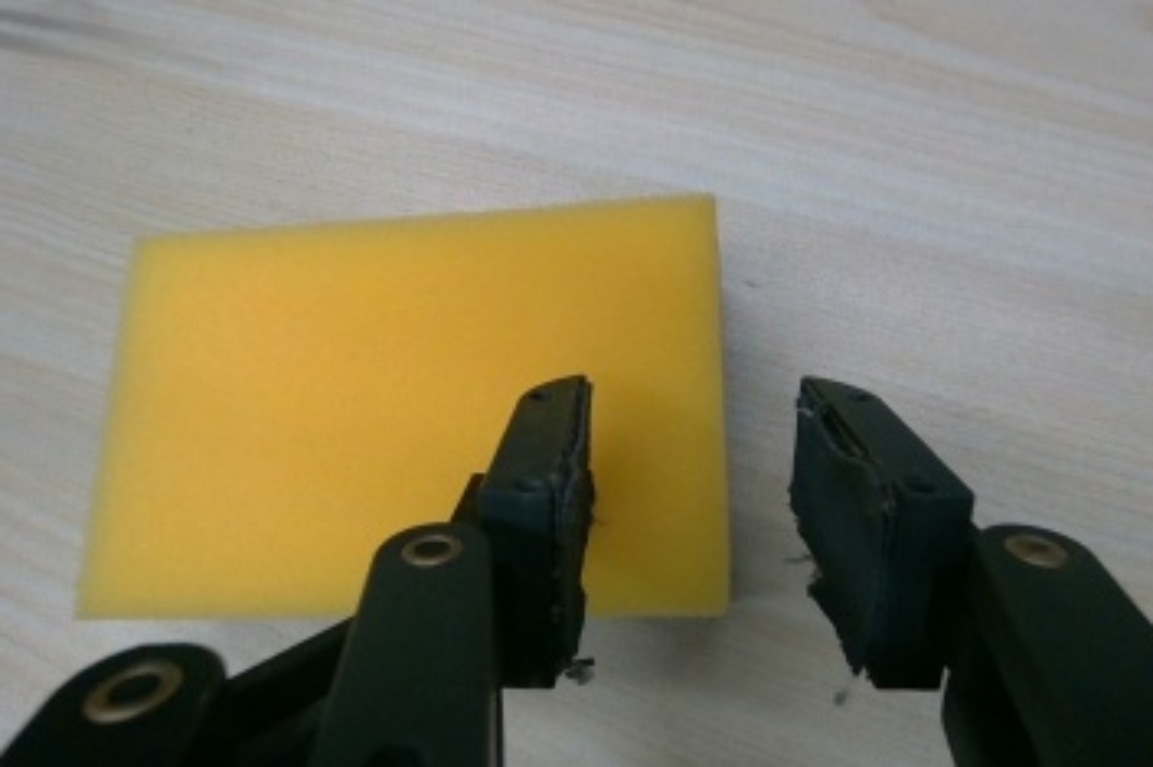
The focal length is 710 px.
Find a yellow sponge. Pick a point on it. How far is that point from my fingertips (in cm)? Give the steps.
Where the fingertips would meet: pixel (688, 432), depth ≈ 11.2 cm
Yellow sponge: pixel (338, 350), depth ≈ 12.4 cm
Ahead = object depth - fingertip depth = 12.4 - 11.2 = 1.2 cm
Right of the fingertips ≈ -6.0 cm
Down from the fingertips ≈ -1.4 cm
Total distance = sqrt(ahead^2 + right^2 + down^2) = sqrt(1.2^2 + (-6.0)^2 + (-1.4)^2) = 6.3 cm
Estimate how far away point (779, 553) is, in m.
0.14
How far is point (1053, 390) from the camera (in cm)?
13.6
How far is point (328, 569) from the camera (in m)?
0.10
